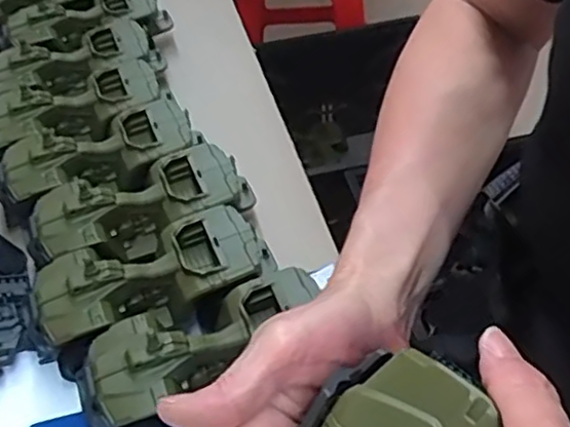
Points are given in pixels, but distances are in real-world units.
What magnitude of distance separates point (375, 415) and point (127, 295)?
31.9 cm

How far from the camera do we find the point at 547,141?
0.229 m

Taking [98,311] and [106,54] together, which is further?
[106,54]

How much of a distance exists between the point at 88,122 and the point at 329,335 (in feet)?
1.563

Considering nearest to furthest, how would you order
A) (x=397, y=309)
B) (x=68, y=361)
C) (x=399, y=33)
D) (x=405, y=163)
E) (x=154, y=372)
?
1. (x=397, y=309)
2. (x=405, y=163)
3. (x=154, y=372)
4. (x=68, y=361)
5. (x=399, y=33)

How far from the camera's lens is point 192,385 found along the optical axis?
1.564 ft

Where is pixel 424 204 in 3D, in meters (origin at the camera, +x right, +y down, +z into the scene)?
(0.069, -0.004, 0.334)

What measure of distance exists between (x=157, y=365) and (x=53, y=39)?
1.429 ft

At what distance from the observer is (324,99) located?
5.082 feet

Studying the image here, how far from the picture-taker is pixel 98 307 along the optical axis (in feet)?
1.589

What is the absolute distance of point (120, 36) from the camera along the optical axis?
2.386ft

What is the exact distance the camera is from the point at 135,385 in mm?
447

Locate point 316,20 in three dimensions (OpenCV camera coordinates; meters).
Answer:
(0.084, -0.511, 1.781)

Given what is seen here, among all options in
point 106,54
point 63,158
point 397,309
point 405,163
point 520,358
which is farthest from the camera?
point 106,54

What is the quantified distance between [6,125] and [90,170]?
96 millimetres

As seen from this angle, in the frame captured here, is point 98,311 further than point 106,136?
No

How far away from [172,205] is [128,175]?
2.58 inches

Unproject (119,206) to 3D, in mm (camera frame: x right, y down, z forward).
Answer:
(-138, -6, 559)

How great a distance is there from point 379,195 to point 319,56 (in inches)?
46.13

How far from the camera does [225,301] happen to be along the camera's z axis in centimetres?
50.6

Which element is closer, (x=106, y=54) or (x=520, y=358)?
(x=520, y=358)

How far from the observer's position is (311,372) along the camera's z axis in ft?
0.883

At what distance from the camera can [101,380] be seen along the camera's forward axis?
0.451 m
